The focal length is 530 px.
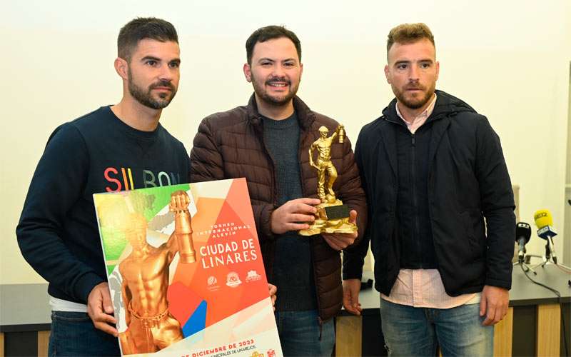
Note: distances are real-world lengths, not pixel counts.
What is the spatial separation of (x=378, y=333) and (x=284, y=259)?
2.23ft

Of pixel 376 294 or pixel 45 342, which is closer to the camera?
pixel 45 342

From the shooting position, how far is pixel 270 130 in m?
1.95

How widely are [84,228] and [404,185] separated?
1.12 m

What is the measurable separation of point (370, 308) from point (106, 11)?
2.59 meters

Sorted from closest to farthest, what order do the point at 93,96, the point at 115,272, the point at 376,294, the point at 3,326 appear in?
the point at 115,272 < the point at 3,326 < the point at 376,294 < the point at 93,96

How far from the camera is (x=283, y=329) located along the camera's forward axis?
188cm

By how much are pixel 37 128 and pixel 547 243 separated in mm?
3183

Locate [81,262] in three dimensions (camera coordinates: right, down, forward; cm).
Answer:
(-57, 23, 146)

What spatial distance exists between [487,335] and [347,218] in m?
0.71

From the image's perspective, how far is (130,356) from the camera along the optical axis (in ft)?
4.45

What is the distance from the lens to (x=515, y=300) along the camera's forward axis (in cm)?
231

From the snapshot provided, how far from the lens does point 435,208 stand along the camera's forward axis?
1.91 meters

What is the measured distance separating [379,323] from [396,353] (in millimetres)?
294

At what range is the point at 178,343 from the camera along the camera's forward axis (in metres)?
1.40

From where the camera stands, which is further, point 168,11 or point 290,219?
point 168,11

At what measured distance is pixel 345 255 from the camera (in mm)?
2168

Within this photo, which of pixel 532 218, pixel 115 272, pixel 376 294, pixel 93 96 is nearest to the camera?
pixel 115 272

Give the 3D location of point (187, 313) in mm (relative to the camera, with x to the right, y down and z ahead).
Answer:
(-267, 365, 1430)

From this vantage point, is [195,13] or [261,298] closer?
[261,298]

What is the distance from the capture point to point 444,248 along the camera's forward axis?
1886 mm

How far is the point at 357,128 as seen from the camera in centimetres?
393

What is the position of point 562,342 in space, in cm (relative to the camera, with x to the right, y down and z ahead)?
(126, 74, 239)
